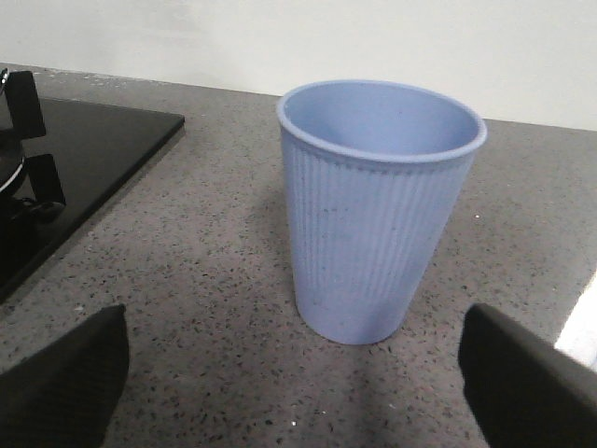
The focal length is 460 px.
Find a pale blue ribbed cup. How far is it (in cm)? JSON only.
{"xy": [374, 179], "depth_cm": 15.7}
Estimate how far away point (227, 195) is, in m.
0.33
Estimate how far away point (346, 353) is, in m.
0.21
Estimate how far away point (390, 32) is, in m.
0.45
